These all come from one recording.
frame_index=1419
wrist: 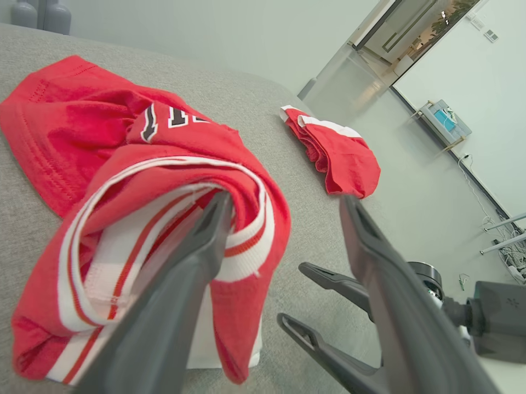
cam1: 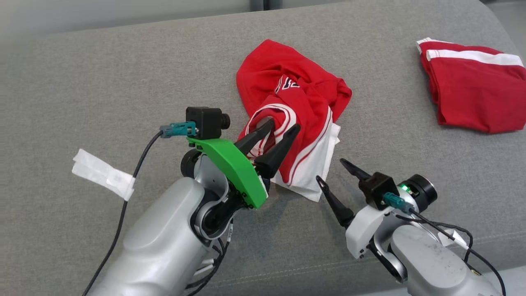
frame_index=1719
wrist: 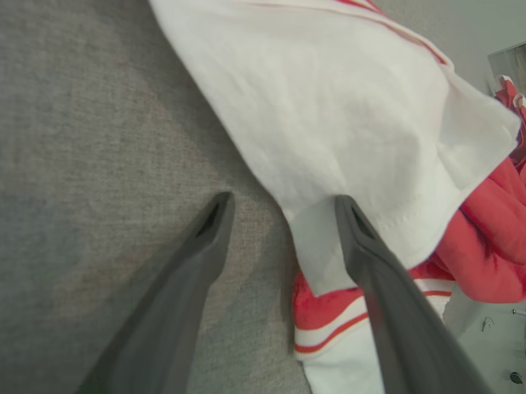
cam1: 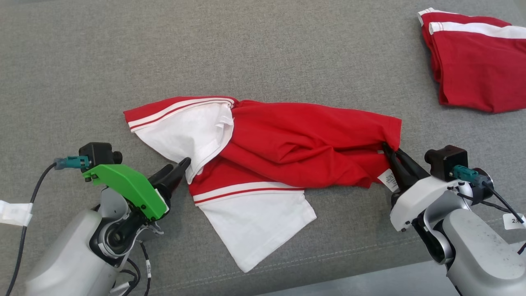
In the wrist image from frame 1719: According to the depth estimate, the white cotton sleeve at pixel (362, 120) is 3 inches from the camera.
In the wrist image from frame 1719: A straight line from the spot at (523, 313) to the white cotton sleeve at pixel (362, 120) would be 112 inches long.
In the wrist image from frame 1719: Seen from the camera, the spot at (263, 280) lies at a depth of 4 inches.
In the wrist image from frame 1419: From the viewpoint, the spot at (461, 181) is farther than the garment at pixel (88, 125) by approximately 105 inches.
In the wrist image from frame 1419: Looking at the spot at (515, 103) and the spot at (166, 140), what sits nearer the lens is the spot at (166, 140).
